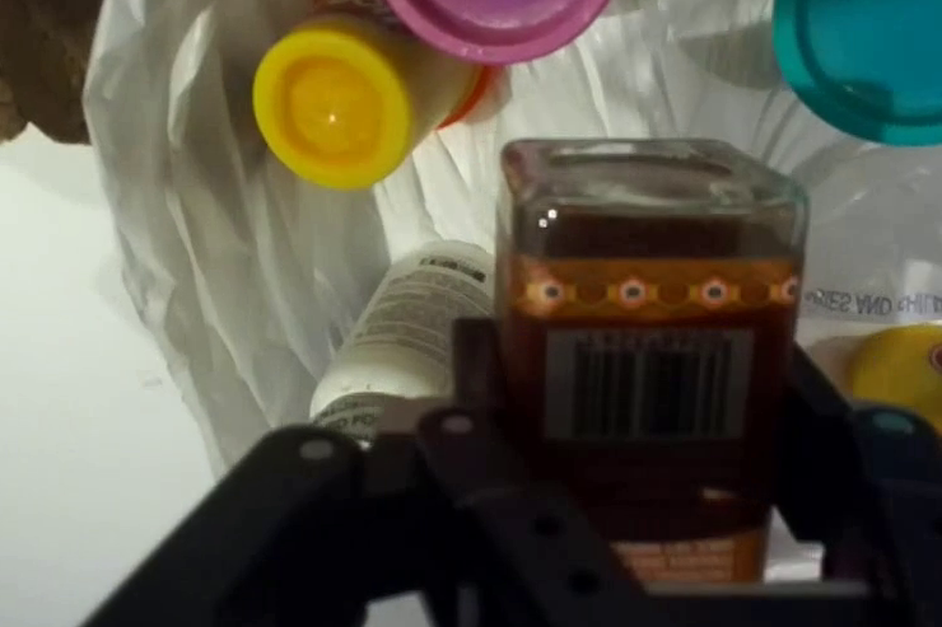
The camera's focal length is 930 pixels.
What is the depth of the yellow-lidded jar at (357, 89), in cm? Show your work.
True size ≈ 3.6 cm
Edge pixels: (292, 30), (416, 143)
Apparent size = sqrt((416 - 292)^2 + (143 - 30)^2) = 168 px
Distance = focal length * true size / apparent size = 930 * 3.6 / 168 = 19.9 cm
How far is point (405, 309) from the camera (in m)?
0.253
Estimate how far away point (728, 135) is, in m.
0.234
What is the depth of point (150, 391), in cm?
36.7
